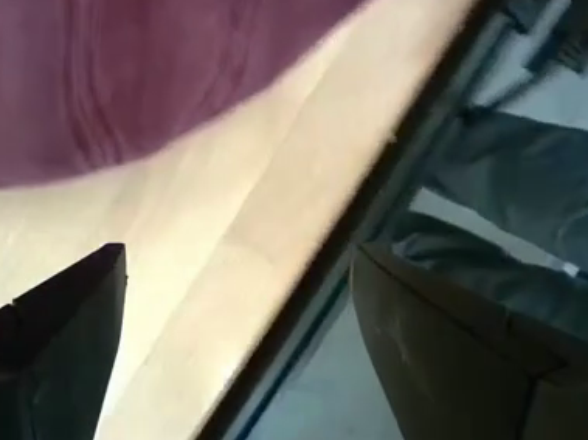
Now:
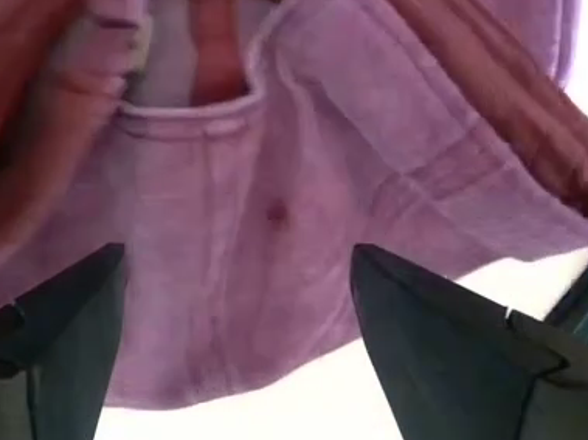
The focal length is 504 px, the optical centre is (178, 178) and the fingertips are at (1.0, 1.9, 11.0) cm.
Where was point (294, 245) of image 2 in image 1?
out of view
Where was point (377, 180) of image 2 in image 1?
out of view
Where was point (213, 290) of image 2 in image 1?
[88, 57]
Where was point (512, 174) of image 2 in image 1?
out of view
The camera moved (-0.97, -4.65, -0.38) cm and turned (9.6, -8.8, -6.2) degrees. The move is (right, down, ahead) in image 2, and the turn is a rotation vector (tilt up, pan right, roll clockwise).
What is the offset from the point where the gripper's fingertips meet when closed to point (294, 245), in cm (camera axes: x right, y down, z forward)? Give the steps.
Same point in image 1: out of view, so can't triangulate
Depth ≈ 15.4 cm
Right of the camera = (x - centre x) * depth / focal length = (294 - 178) * 15.4 / 504 = 3.5 cm
Down from the camera = (y - centre y) * depth / focal length = (245 - 178) * 15.4 / 504 = 2.0 cm
Offset = (right, down, depth) - fingertips = (3.5, 2.0, 15.4) - (1.0, 1.9, 11.0) = (2.5, 0.1, 4.4) cm
Would the fingertips close on that exact spot? no
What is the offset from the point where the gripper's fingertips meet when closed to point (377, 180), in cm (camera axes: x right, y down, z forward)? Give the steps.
Same point in image 1: out of view, so can't triangulate
Depth ≈ 14.9 cm
Right of the camera = (x - centre x) * depth / focal length = (377 - 178) * 14.9 / 504 = 5.9 cm
Down from the camera = (y - centre y) * depth / focal length = (180 - 178) * 14.9 / 504 = 0.1 cm
Offset = (right, down, depth) - fingertips = (5.9, 0.1, 14.9) - (1.0, 1.9, 11.0) = (4.9, -1.8, 3.9) cm
Would the fingertips close on that exact spot? no
